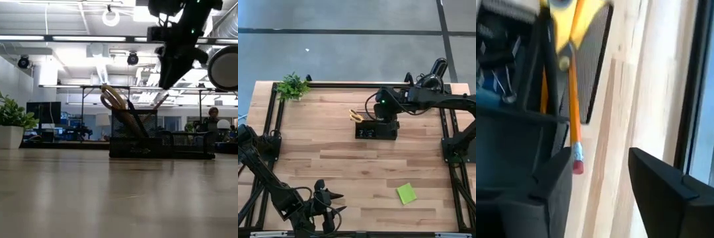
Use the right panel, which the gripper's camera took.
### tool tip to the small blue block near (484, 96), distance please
16.7 cm

